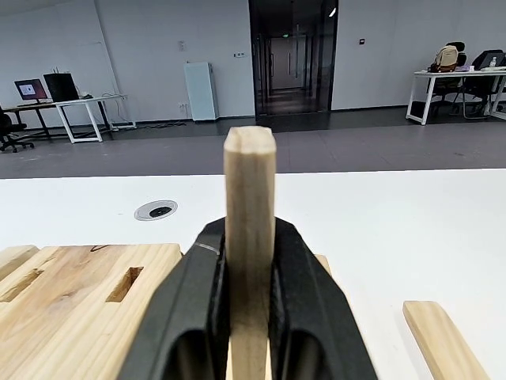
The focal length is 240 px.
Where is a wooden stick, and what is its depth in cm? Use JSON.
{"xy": [251, 182], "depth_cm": 6.2}
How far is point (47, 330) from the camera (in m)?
0.139
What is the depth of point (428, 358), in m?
0.126
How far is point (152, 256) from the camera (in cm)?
19.0
